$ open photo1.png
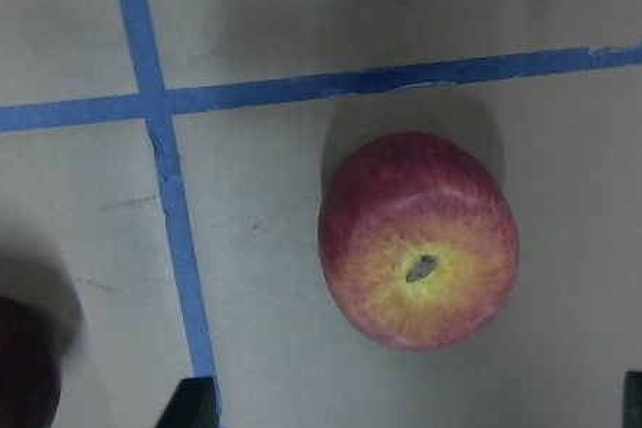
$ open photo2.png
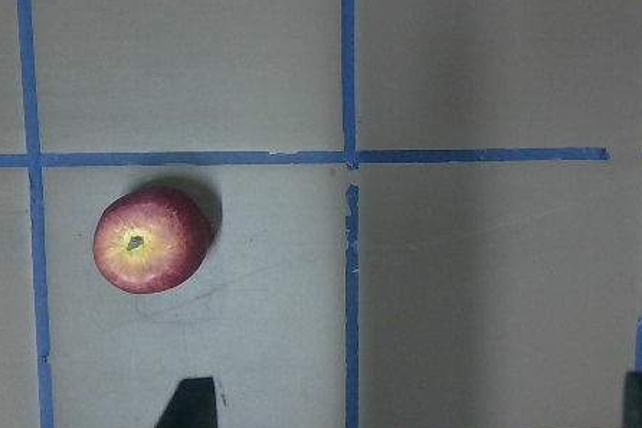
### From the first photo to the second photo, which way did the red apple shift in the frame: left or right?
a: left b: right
a: left

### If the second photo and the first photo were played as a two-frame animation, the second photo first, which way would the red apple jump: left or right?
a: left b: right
b: right

